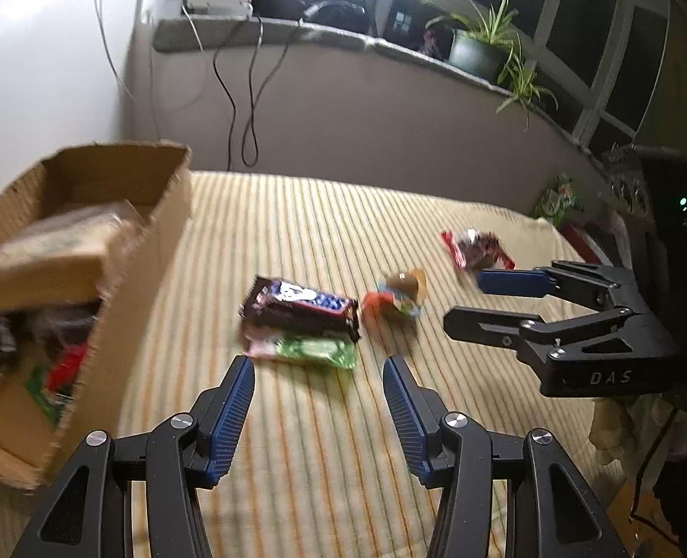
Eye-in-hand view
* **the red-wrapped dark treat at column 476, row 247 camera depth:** 287 millimetres
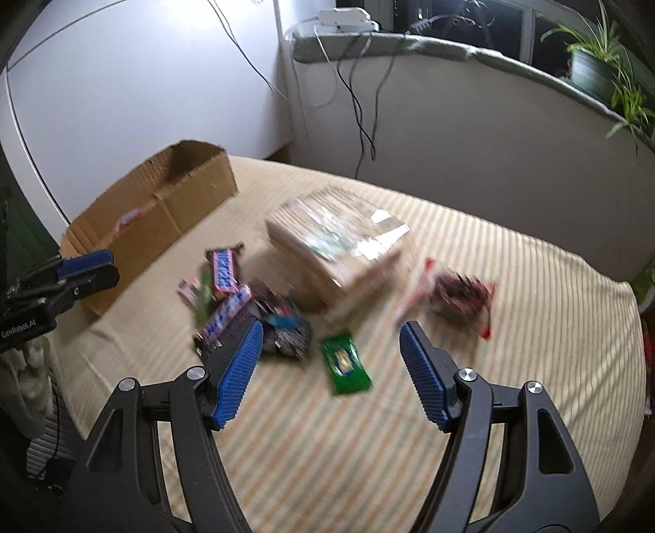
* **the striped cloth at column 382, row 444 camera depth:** 132 millimetres
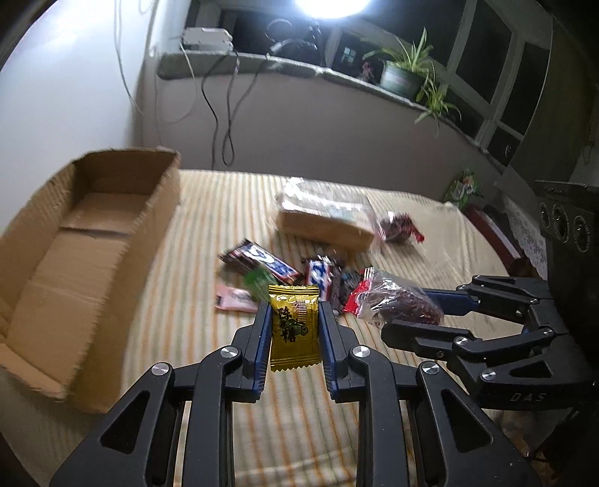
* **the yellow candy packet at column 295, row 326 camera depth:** 116 millimetres
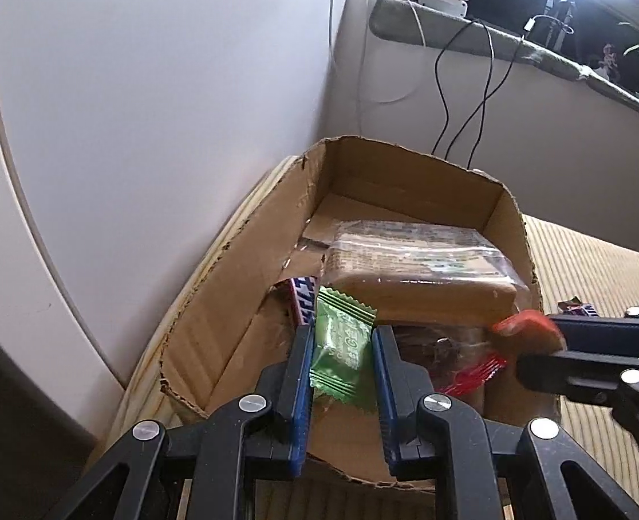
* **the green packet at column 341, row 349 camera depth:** 112 millimetres
